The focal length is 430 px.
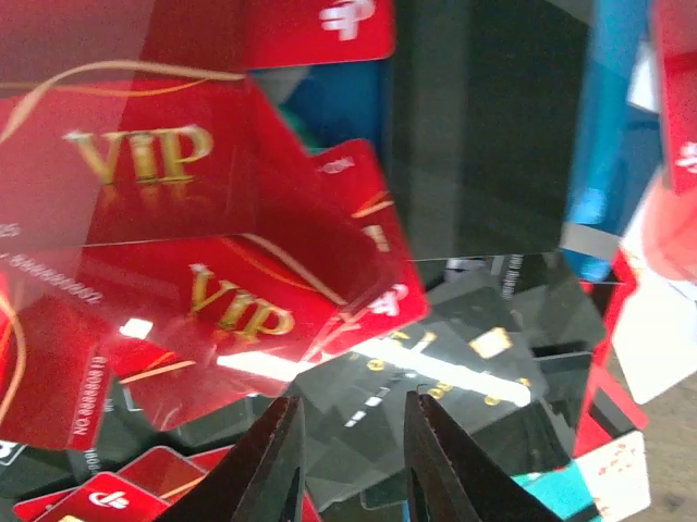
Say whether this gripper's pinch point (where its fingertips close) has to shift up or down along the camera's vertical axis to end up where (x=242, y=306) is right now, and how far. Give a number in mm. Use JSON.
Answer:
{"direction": "up", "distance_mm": 24}

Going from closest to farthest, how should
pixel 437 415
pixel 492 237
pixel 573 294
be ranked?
pixel 437 415
pixel 492 237
pixel 573 294

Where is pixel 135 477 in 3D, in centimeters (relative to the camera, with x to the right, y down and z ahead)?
(-6.6, 6.5, 12.9)

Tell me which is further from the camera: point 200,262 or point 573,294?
point 573,294

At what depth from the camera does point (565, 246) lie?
13.6 cm

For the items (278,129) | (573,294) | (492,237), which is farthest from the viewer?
(573,294)

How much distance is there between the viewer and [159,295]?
10.7cm

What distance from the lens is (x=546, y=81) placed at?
4.36 inches

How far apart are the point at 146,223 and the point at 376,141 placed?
59 millimetres

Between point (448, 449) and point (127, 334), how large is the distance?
0.281 feet

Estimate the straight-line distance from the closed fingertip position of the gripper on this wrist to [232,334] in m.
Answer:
0.04

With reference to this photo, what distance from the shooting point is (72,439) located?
0.12 meters

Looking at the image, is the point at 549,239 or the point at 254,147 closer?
the point at 254,147

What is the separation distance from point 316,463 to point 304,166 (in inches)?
3.85

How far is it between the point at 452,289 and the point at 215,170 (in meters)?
0.07

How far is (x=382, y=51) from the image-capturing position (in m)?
0.10

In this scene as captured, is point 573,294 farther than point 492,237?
Yes

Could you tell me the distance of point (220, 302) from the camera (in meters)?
0.11

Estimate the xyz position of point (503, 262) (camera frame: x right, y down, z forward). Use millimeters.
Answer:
(46, -1, 130)

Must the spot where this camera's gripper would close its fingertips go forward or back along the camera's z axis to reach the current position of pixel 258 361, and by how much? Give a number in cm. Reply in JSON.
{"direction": "forward", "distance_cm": 2.2}

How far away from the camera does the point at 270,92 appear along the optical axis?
10.2 centimetres

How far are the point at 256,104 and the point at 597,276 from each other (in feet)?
0.40

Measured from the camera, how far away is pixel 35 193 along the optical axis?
0.308ft

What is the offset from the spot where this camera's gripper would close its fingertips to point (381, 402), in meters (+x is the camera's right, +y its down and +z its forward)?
(0.009, 0.010, 0.041)

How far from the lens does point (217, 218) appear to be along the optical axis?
102 mm

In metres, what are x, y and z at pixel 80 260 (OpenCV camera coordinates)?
(-0.065, -0.001, 0.101)
